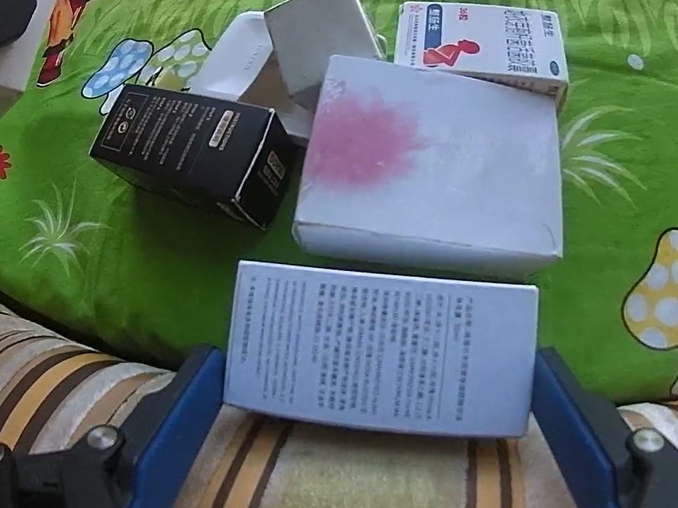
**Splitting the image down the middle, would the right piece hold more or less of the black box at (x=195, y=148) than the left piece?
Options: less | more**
less

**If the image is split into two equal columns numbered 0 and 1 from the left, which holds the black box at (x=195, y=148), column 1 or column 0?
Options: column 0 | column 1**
column 0

